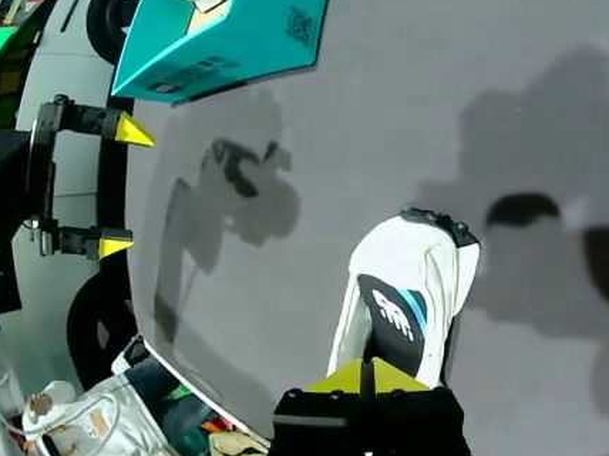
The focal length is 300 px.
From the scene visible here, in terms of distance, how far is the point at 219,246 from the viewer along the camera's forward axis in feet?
1.516

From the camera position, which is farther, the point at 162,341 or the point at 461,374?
the point at 162,341

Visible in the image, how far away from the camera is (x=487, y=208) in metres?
0.227

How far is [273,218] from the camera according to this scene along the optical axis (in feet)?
1.255

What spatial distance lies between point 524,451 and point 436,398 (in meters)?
0.315

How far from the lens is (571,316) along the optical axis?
0.180 m

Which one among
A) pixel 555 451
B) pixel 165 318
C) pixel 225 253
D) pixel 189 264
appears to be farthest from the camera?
pixel 165 318

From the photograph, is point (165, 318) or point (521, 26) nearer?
point (521, 26)

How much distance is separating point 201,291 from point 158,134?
35.2 cm

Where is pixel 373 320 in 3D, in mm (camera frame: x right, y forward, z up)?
(59, 250, -81)

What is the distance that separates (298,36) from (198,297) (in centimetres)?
44.9

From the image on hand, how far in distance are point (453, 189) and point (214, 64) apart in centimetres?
32.1

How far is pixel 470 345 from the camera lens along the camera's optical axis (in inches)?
9.56

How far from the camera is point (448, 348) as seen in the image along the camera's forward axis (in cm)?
25.7

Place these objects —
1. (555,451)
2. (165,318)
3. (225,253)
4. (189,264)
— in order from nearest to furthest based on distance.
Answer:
(555,451) < (225,253) < (189,264) < (165,318)

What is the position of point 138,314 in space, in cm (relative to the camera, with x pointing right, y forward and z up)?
(-51.3, 78.7, -24.1)

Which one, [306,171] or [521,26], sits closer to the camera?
[521,26]

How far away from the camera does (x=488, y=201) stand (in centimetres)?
22.6

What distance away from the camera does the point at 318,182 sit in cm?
33.6

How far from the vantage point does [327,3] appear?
1.017ft

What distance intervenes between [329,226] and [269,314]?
6.37 inches

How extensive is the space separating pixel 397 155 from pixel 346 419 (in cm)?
25.5

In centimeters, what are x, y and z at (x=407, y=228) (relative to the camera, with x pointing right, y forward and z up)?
(6.7, 18.8, 0.1)
